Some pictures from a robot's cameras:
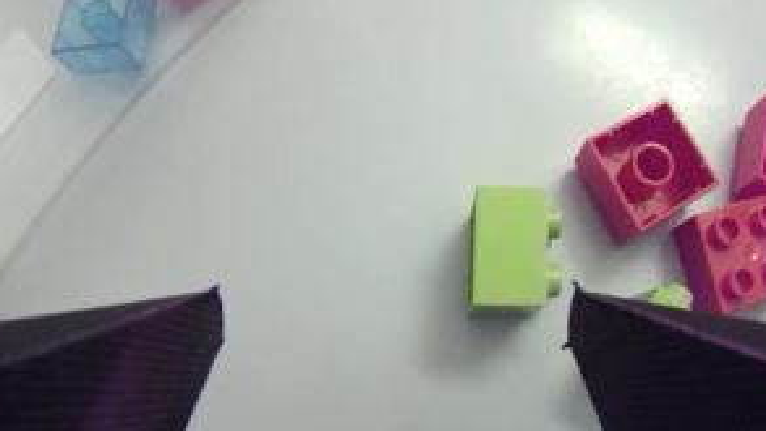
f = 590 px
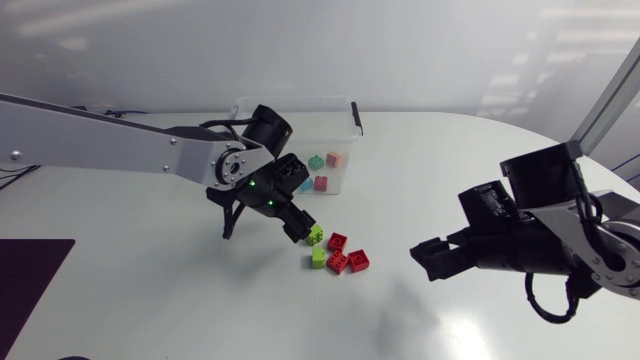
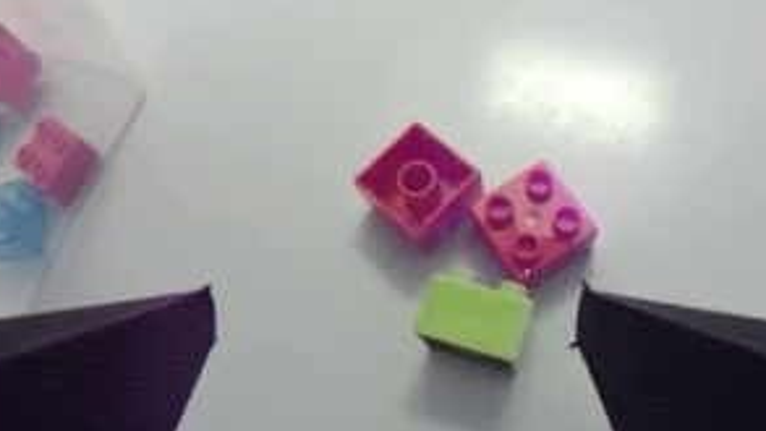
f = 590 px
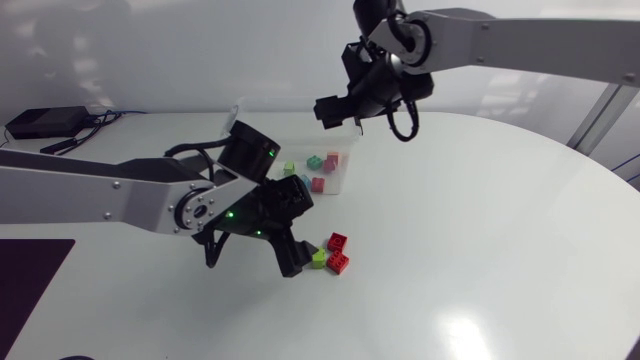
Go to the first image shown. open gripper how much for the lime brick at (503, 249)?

I'd put it at 21 mm.

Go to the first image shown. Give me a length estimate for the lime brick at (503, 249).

33 mm end to end.

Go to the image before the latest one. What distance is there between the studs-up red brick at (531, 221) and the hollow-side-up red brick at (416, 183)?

Just about 43 mm.

